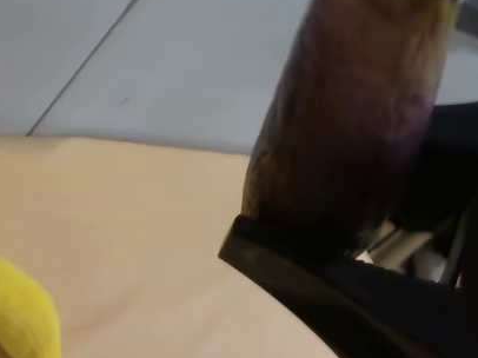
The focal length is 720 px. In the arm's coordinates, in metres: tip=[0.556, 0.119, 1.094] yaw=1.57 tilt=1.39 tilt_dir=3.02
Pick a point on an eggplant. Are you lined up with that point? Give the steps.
Eggplant: at (357, 67)
Going straight down, the gripper lands: below the image
Offset right in the image ≈ 0.037 m
Offset up in the image ≈ 0.051 m
Image right, in the arm's axes = (cos(yaw), sin(yaw)) = (cos(1.57), sin(1.57)) = (0.001, 1.000)
Image up, in the arm's axes = (-sin(yaw), cos(yaw)) = (-1.000, 0.001)
Move = offset right * image right + offset up * image up = 0.037 * (0.001, 1.000) + 0.051 * (-1.000, 0.001) = (-0.051, 0.037) m
Goal = tip + move = (0.556, 0.119) + (-0.051, 0.037) = (0.505, 0.156) m
Length of the move = sqrt((-0.051)^2 + 0.037^2) = 0.063 m
Lined up (within 0.02 m)? 0.063 >= 0.02, so no
